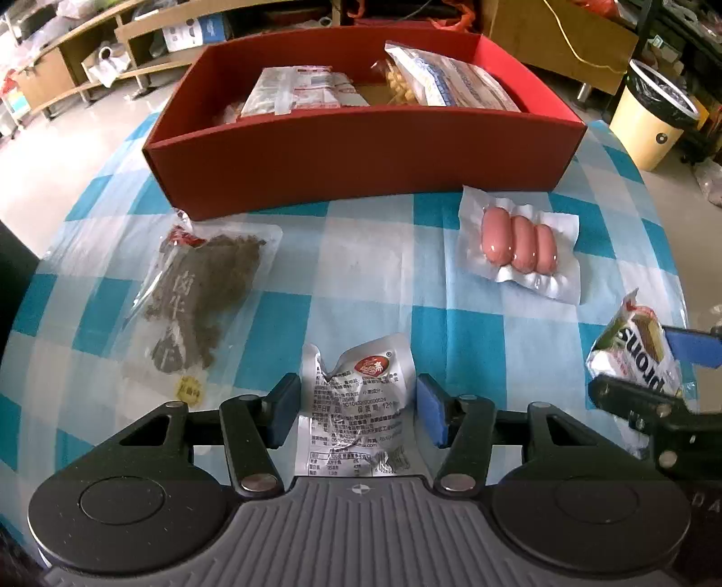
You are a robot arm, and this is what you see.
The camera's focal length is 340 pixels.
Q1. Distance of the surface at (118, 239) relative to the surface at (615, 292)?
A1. 37.1 cm

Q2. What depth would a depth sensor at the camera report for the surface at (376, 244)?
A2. 20.2 cm

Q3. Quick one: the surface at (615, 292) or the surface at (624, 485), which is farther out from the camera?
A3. The surface at (615, 292)

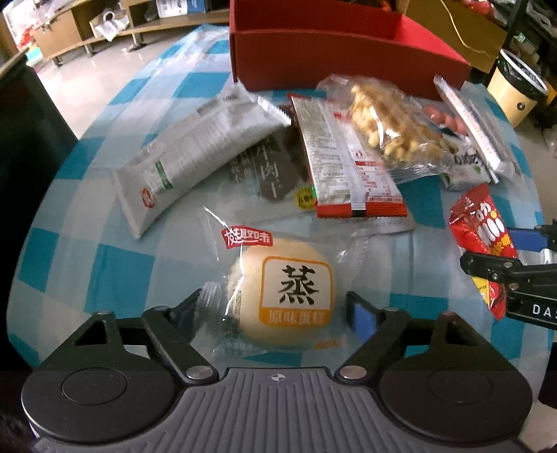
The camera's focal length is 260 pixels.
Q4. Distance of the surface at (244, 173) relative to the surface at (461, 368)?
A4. 17.4 cm

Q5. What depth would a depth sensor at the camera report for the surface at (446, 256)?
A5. 17.5 cm

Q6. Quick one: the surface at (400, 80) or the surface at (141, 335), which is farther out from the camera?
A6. The surface at (400, 80)

